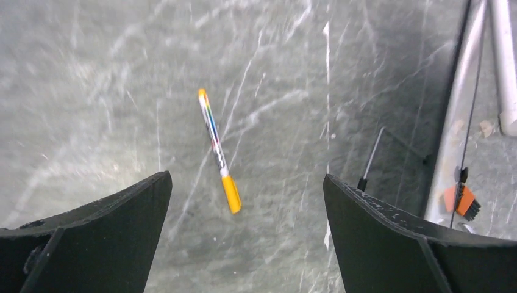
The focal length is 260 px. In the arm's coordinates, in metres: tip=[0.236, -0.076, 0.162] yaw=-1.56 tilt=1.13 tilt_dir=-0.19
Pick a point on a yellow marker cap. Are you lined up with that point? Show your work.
Yellow marker cap: pixel (228, 183)
Where the gripper would land if it went straight down: (197, 189)
Offset right in the image ≈ 0.034 m
Offset up in the image ≈ 0.008 m
Image right, in the arm's axes = (cos(yaw), sin(yaw)) = (cos(-1.56), sin(-1.56)) = (0.011, -1.000)
Image up, in the arm's axes = (-sin(yaw), cos(yaw)) = (1.000, 0.011)
Move = offset right × image right + offset up × image up = 0.034 × (0.011, -1.000) + 0.008 × (1.000, 0.011) = (0.008, -0.034) m
Goal = tip + move = (0.236, -0.076) + (0.008, -0.034) = (0.244, -0.110) m
Distance to move = √(0.008² + (-0.034)²) = 0.035 m
Lined up (within 0.02 m)? 0.035 ≥ 0.02, so no
